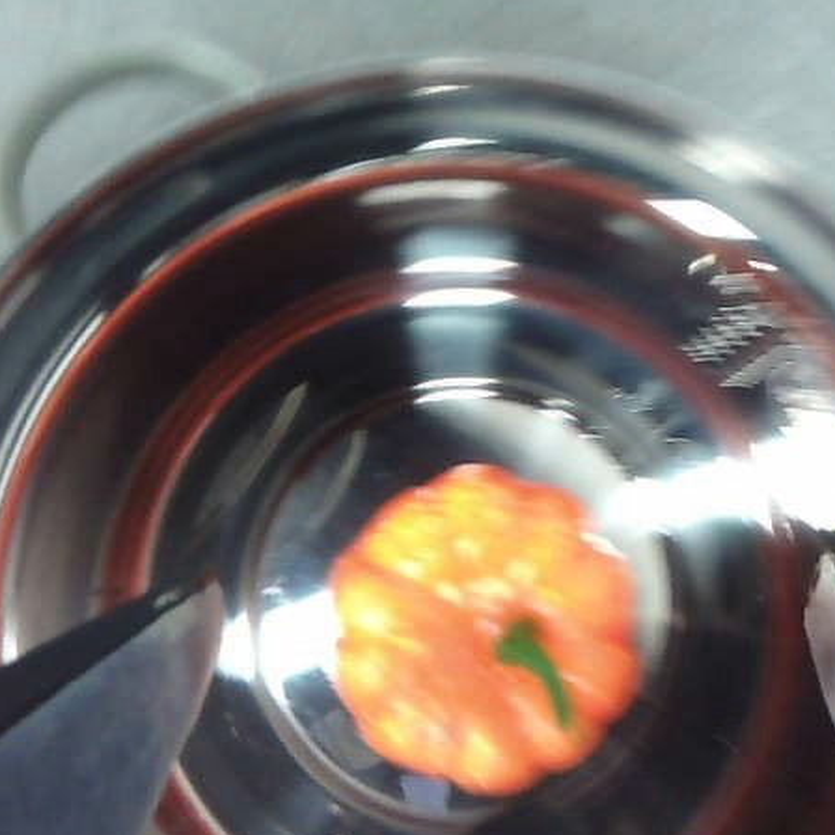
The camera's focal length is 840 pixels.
**Question:** Depth of the steamer at (468,112) from the viewer (millimetres)? Digits only.
**Answer:** 205

**Question:** Alignment to the steamer at (468,112), two components please: lateral and vertical. I need it in millimetres. Digits only. Positive means left and down.
**Answer:** [12, -69]

**Question:** What forward distance along the gripper's pointing direction separates the fingertips from the orange pumpkin at (489,625) (millimetres)? Digits only.
**Answer:** 48

**Question:** you need to point at the orange pumpkin at (489,625) - up or down in your camera picture?
**Answer:** down

**Question:** How far should the hand move laterally to line up with the orange pumpkin at (489,625) (millimetres)? Digits only. Use signs: + is left.
**Answer:** 6

